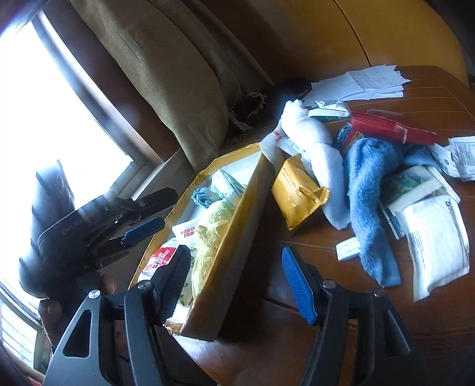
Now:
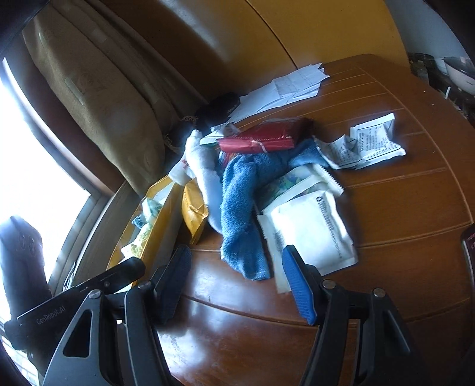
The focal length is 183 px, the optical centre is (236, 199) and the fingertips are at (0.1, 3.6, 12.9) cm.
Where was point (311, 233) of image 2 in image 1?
[445, 238]
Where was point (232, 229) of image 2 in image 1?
[370, 224]
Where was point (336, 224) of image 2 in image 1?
[461, 232]
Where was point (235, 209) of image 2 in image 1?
[369, 200]
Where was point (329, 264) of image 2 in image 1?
[454, 272]
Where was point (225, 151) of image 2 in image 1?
[354, 129]
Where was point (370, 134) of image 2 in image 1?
[466, 150]
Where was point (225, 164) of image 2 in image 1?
[348, 145]
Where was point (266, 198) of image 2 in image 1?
[390, 193]
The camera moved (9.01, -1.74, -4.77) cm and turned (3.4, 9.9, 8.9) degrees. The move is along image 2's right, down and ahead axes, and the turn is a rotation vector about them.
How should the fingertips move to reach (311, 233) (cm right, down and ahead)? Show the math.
Match in image 1: (445, 238)
Lens distortion: too large to triangulate
Depth by eye ≈ 13.8 cm
Right of the camera ≈ 6.0 cm
Down from the camera ≈ 2.7 cm
From the fingertips = (right, down, depth) − fingertips = (6.0, 2.7, 13.8) − (0.1, 3.6, 12.9) = (5.9, -0.9, 0.9) cm
Between the fingers? no
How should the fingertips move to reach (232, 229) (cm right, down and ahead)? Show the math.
Match in image 1: (370, 224)
Lens distortion: too large to triangulate
Depth by eye ≈ 17.6 cm
Right of the camera = (x − centre x) × depth ÷ focal length = (232 − 236) × 17.6 ÷ 183 = -0.4 cm
Down from the camera = (y − centre y) × depth ÷ focal length = (229 − 199) × 17.6 ÷ 183 = 2.9 cm
From the fingertips = (right, down, depth) − fingertips = (-0.4, 2.9, 17.6) − (0.1, 3.6, 12.9) = (-0.5, -0.7, 4.7) cm
Between the fingers? no
